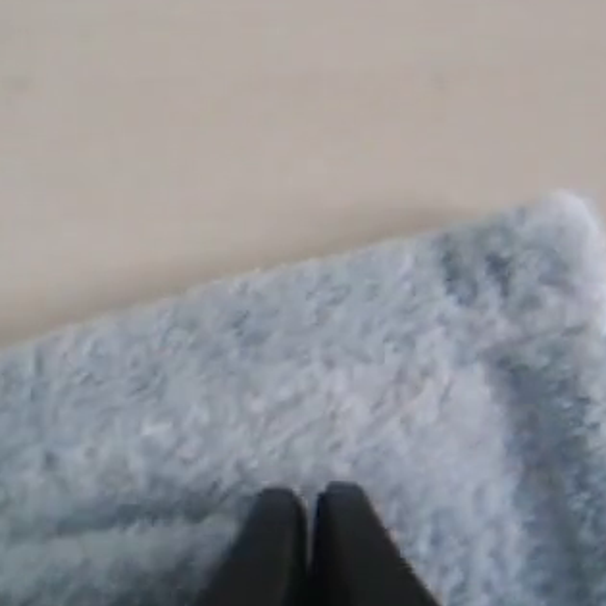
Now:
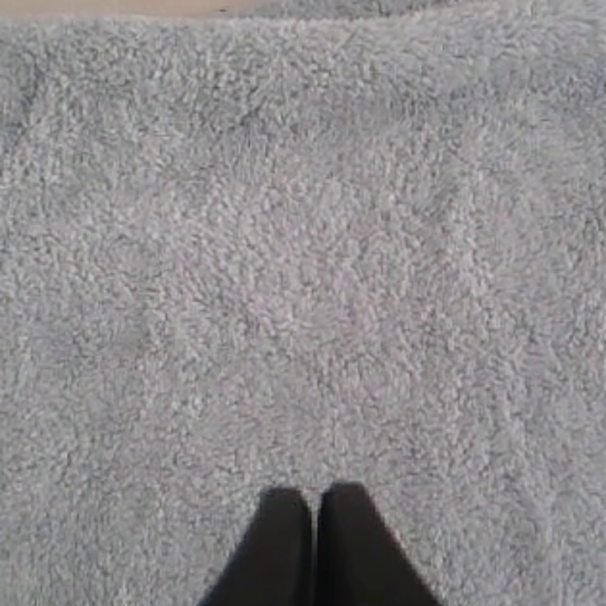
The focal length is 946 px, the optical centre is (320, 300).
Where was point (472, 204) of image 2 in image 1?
out of view
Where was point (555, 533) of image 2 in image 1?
out of view
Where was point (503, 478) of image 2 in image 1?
out of view
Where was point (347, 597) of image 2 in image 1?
on the gripper
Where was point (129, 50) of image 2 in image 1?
out of view
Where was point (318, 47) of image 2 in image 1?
out of view
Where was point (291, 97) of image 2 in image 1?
out of view
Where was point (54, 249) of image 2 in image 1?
out of view
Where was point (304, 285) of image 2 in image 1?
out of view
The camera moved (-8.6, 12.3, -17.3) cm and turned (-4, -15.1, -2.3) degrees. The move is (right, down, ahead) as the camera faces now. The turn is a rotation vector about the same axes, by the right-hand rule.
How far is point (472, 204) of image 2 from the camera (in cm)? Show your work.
Match in image 1: out of view, so can't triangulate
Estimated depth ≈ 29.7 cm
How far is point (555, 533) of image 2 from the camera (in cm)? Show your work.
Match in image 1: out of view, so can't triangulate
Estimated depth ≈ 26.4 cm
